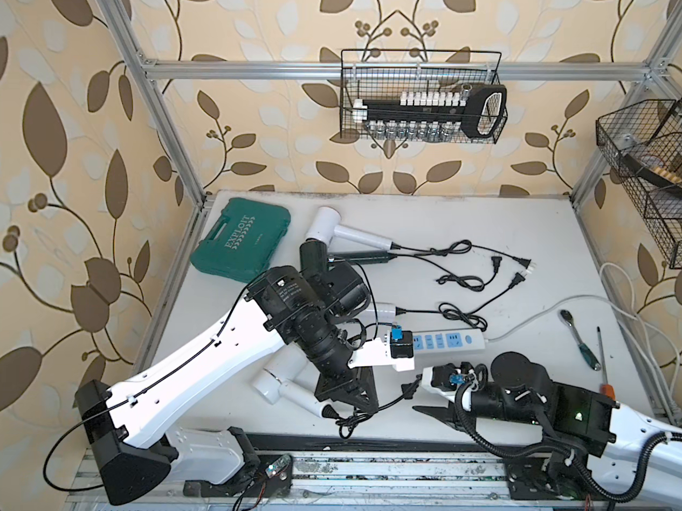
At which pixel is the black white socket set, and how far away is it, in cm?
(476, 110), 84.8 cm
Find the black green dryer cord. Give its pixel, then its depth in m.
(468, 282), 1.032 m
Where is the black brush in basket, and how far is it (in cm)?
(677, 187), 76.1 cm
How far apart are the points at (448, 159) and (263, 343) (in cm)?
87.6
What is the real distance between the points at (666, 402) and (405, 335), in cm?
67.9
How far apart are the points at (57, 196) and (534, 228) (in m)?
1.138
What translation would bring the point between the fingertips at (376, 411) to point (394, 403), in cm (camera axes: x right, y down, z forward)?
2.8, -0.8, 0.7
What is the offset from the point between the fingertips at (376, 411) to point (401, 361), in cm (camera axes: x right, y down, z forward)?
3.3, -9.1, -5.3
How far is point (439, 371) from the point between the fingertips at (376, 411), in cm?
11.3
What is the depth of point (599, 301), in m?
1.003
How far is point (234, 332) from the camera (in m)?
0.441
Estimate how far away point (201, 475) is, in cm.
57.5
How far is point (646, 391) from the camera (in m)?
0.867
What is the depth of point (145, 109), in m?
0.996
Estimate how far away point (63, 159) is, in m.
0.731
